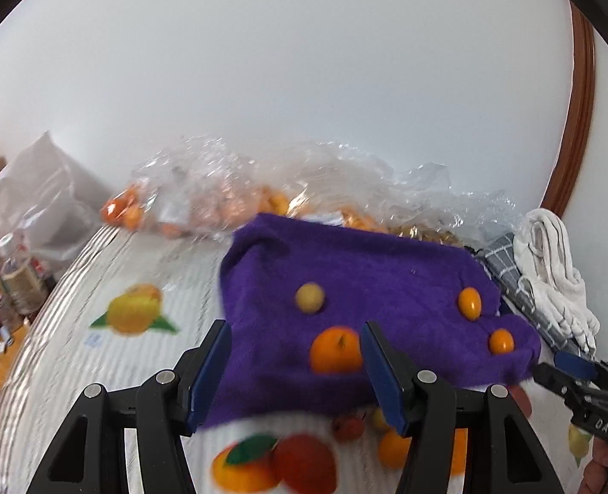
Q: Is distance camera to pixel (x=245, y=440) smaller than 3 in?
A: no
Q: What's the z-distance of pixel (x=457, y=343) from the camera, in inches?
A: 9.4
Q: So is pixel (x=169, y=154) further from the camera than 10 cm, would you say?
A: yes
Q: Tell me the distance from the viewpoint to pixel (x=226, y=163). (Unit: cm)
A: 31.7
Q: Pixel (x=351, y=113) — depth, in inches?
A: 14.7
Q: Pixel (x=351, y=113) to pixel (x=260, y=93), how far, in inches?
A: 5.7
